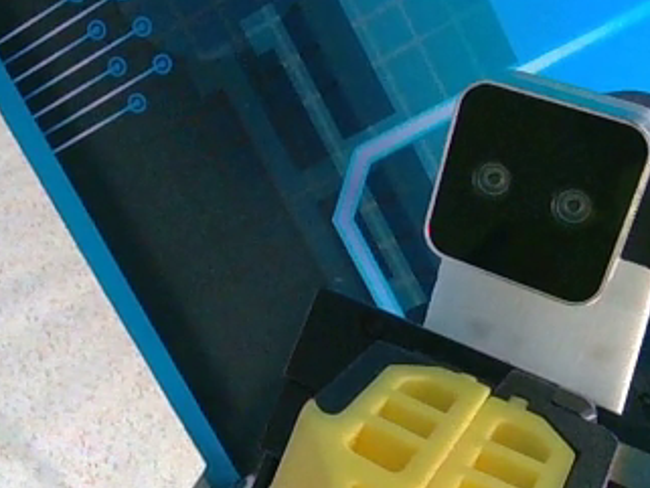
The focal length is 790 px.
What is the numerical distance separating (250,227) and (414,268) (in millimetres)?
156

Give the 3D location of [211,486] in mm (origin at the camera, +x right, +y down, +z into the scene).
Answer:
(-105, 225, 728)

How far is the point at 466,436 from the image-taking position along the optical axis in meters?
0.137

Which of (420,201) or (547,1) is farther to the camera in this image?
(420,201)

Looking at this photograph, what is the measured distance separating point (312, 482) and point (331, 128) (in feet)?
1.959

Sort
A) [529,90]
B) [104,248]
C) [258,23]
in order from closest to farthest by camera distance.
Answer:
[529,90]
[258,23]
[104,248]

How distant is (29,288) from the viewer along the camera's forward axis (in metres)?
0.610

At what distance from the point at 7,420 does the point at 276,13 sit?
1.298 feet

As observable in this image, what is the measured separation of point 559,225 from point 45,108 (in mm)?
670

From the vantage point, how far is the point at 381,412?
0.143 metres

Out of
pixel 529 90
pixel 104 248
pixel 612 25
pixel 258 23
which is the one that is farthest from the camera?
pixel 104 248

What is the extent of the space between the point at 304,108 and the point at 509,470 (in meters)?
0.594

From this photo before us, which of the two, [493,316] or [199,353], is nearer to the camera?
[493,316]

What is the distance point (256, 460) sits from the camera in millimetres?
781

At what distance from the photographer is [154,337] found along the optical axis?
30.17 inches

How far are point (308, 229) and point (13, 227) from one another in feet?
0.823

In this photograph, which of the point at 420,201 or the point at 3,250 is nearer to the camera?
the point at 3,250

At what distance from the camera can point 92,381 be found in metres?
0.627

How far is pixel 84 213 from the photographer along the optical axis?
75.0 centimetres

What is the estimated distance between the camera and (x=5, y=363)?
1.794 feet

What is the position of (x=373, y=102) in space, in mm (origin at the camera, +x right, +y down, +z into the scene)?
(43, -123, 690)

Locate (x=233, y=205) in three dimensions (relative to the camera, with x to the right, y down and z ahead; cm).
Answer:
(-8.4, -3.5, 73.2)

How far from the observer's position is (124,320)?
72.5 centimetres
